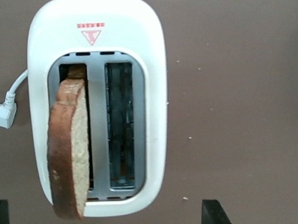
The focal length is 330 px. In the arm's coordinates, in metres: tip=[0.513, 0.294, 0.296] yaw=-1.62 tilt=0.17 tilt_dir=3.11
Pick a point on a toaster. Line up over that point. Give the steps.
Toaster: at (99, 38)
Spot straight below the gripper: (115, 106)
Offset right in the image ≈ -0.012 m
Offset up in the image ≈ 0.067 m
Image right, in the arm's axes = (cos(yaw), sin(yaw)) = (cos(-1.62), sin(-1.62)) = (-0.049, -0.999)
Image up, in the arm's axes = (-sin(yaw), cos(yaw)) = (0.999, -0.049)
Move = offset right · image right + offset up · image up = -0.012 · (-0.049, -0.999) + 0.067 · (0.999, -0.049) = (0.068, 0.009) m
Target = tip + move = (0.513, 0.294) + (0.068, 0.009) = (0.581, 0.303) m
Distance to move = √(0.068² + 0.009²) = 0.069 m
Lined up before the move (within 0.02 m)? 0.069 ≥ 0.02, so no
